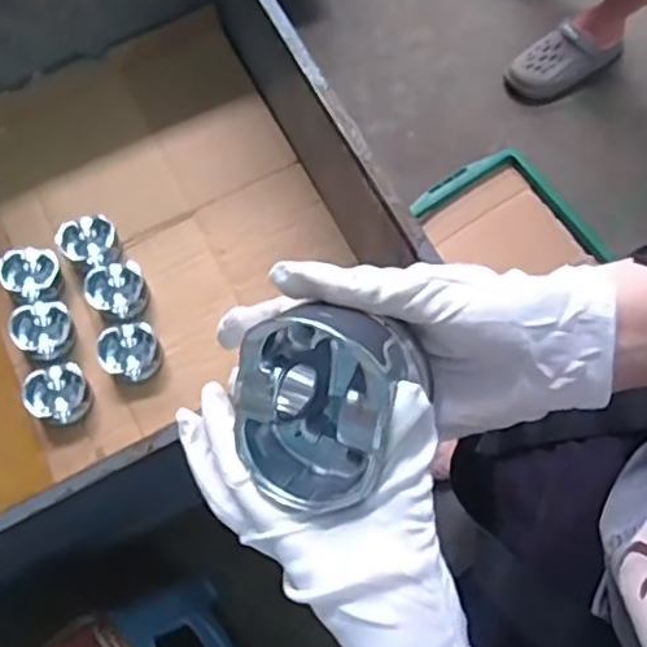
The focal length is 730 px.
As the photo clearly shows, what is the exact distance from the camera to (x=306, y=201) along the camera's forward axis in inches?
46.98

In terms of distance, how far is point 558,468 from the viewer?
0.504 metres

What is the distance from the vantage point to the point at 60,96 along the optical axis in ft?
4.007

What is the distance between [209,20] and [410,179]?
0.596 meters

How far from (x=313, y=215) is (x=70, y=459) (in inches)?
20.81

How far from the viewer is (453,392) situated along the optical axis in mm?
332

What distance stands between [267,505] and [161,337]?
0.799 meters

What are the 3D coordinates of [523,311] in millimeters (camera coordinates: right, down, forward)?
(85, -5, 308)

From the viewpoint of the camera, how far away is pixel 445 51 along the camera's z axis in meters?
1.753

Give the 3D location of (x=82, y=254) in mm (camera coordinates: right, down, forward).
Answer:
(-367, -105, 1109)

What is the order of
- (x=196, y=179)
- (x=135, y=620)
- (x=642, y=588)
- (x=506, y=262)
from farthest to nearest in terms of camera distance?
(x=506, y=262) → (x=196, y=179) → (x=135, y=620) → (x=642, y=588)

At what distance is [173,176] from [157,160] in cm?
4.3

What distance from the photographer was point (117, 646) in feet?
3.024

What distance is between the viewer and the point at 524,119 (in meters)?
1.581

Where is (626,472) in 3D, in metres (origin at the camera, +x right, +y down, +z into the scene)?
(0.152, 0.075, 0.365)

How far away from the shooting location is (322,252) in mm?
1207

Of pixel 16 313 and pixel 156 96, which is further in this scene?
pixel 156 96

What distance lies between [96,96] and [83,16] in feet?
0.506

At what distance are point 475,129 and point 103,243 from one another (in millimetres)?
884

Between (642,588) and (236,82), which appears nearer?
(642,588)

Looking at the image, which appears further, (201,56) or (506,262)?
(506,262)

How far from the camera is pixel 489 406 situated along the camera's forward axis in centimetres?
32.9

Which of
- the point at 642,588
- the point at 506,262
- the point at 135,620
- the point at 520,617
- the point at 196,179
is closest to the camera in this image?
the point at 642,588
